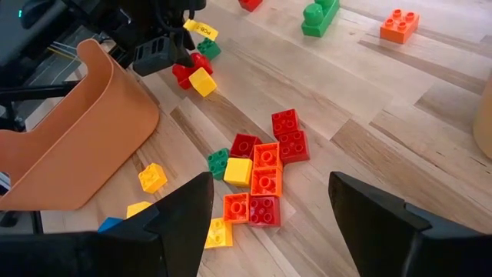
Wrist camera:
Tell me if the small green plastic brick near x=320, y=11 is up or down from the small red plastic brick near x=265, y=204 in this photo. up
Moving the tan plastic bin near x=60, y=158 toward the small red plastic brick near x=265, y=204: up or down, as seen in the picture? down
Given a maximum jaw aperture of 7.7 cm, is the small red plastic brick near x=265, y=204 too wide to be grasped between the jaws? (Y/N) N
In image coordinates, is the small green plastic brick near x=320, y=11 located right or left of the tan plastic bin near x=60, y=158? right
Direction check: does moving the small red plastic brick near x=265, y=204 to the tan plastic bin near x=60, y=158 mean going left or right in the image? left
